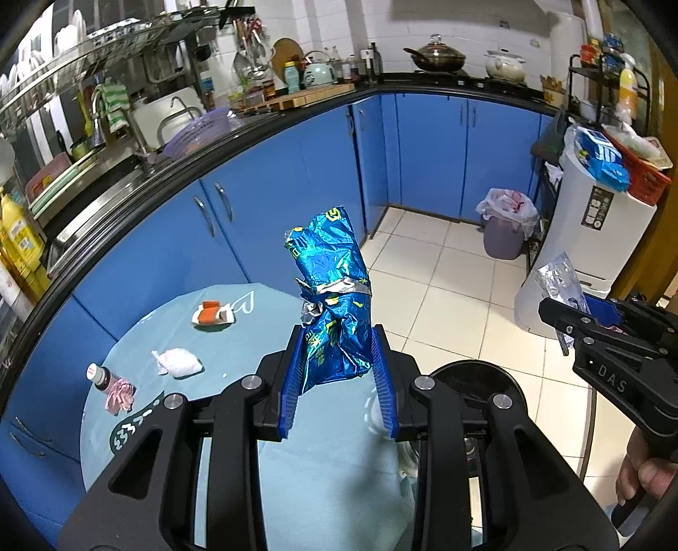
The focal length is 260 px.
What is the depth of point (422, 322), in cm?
102.0
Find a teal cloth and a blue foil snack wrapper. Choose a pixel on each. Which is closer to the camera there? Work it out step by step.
Teal cloth: pixel (333, 488), depth ~ 20.4 cm
Blue foil snack wrapper: pixel (335, 285), depth ~ 11.6 cm
Depths: 11.6 < 20.4
Answer: blue foil snack wrapper
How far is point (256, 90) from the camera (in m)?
1.000
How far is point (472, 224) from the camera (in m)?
1.418
